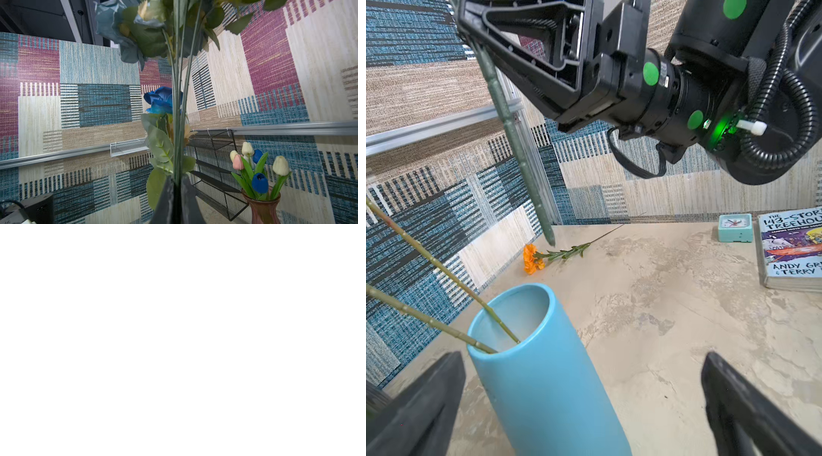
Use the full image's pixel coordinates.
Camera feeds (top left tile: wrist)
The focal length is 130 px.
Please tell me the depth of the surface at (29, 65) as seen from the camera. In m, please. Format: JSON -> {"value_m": 0.582}
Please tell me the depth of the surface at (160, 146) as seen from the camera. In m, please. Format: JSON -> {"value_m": 0.178}
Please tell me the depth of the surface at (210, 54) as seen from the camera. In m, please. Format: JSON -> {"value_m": 0.654}
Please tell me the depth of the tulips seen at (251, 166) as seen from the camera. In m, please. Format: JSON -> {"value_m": 0.396}
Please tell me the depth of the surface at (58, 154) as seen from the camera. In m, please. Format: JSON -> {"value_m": 0.570}
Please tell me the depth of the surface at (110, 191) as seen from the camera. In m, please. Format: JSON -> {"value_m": 0.662}
